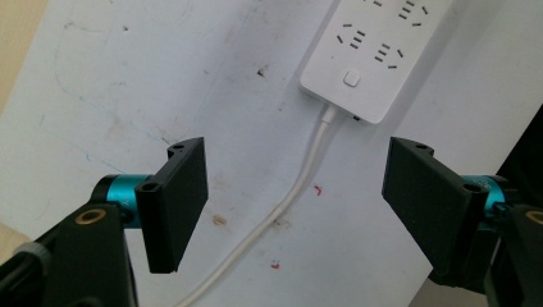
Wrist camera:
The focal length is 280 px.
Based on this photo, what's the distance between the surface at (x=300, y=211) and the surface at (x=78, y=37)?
approximately 307 mm
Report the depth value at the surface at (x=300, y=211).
approximately 294 mm
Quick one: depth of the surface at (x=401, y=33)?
approximately 246 mm
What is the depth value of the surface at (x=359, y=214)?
approximately 289 mm
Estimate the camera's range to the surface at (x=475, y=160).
approximately 275 mm
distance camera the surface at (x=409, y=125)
approximately 278 mm
